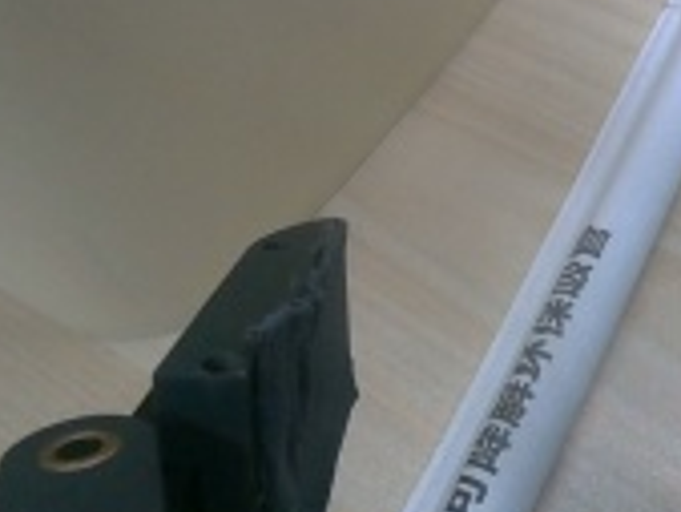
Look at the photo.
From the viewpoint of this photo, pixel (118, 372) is 6.4 inches away.
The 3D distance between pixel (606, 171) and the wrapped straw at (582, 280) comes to 1.1 inches.
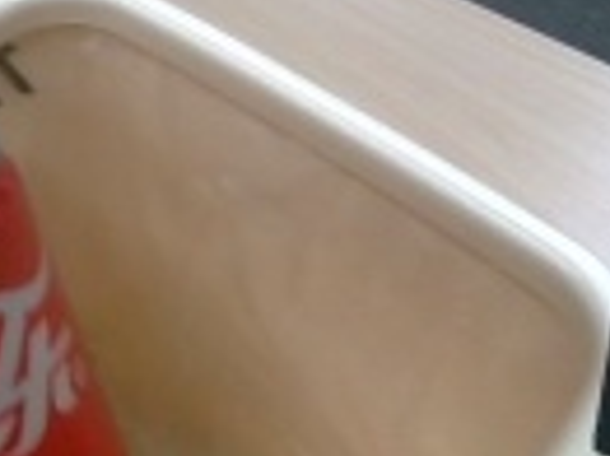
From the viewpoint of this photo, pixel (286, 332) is 9.8 inches away.
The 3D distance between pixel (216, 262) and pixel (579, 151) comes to 9.1 inches.
